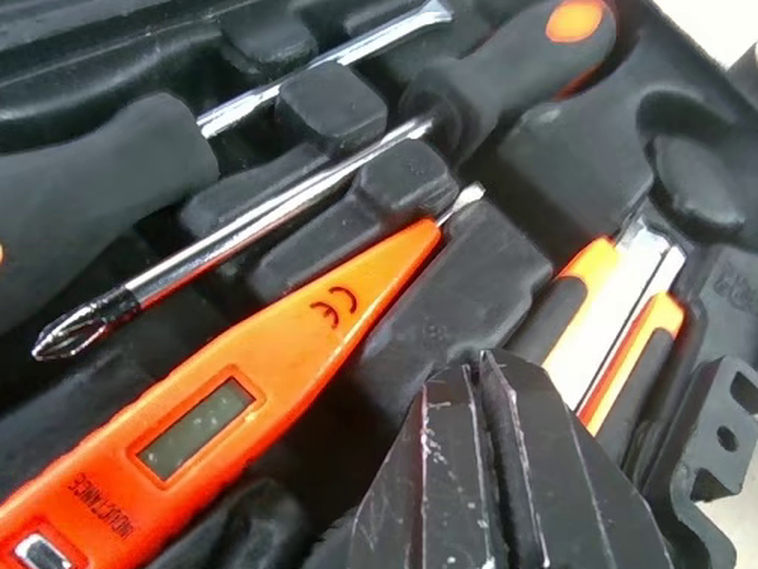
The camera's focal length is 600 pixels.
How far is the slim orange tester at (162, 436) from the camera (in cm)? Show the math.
Actual size ≈ 1.7 cm
Endpoints: (133, 404), (214, 495)
Apparent size = √((214 - 133)² + (495 - 404)²) = 122 px
Depth = focal length · actual size / apparent size = 600 · 1.7 / 122 = 8.4 cm
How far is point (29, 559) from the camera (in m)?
0.072
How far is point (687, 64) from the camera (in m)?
0.166
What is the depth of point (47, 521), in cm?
7.4
